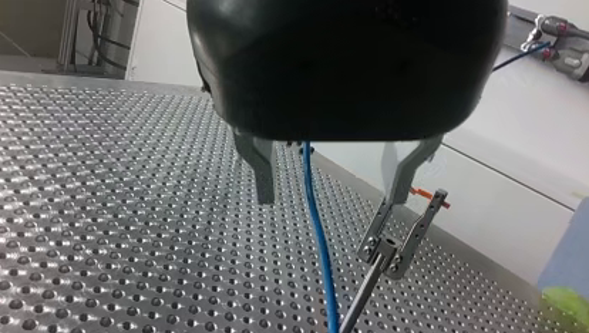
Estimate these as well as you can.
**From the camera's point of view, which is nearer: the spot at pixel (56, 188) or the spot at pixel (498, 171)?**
The spot at pixel (56, 188).

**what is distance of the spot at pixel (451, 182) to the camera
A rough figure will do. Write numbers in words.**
One thousand eighty-five millimetres.

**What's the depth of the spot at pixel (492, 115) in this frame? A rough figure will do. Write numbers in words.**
One thousand two hundred twenty-nine millimetres.

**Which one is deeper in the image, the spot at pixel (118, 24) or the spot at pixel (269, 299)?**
The spot at pixel (118, 24).

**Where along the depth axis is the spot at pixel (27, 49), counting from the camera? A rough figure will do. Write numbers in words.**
Two thousand six hundred seventy-three millimetres.

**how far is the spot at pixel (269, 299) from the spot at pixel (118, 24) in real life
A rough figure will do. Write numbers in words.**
Two thousand two hundred seventy-five millimetres.

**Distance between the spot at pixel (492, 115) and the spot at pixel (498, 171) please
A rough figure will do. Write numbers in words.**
Two hundred seventy-six millimetres.

